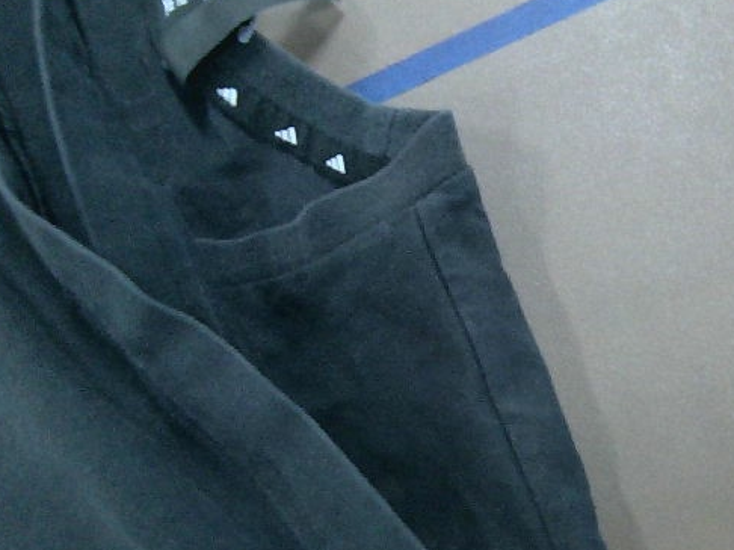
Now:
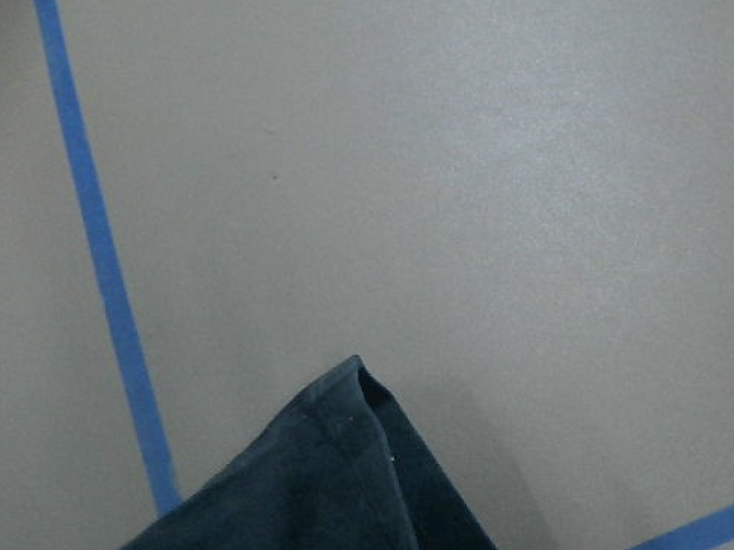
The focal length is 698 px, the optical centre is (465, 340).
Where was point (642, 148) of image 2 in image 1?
out of view
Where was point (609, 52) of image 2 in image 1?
out of view
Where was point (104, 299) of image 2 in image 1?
out of view
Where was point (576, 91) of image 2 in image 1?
out of view
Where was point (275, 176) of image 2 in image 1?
out of view
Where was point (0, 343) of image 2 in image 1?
out of view
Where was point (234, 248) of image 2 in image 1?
out of view
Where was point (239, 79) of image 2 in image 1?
out of view
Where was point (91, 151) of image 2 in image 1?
out of view
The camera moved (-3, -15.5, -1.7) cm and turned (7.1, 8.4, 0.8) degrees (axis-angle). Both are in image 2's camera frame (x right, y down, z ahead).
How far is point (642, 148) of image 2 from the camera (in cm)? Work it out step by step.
Match in image 1: out of view, so can't triangulate
Depth ≈ 27.0 cm
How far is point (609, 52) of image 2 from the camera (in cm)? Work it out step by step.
Match in image 1: out of view, so can't triangulate
Depth ≈ 28.5 cm
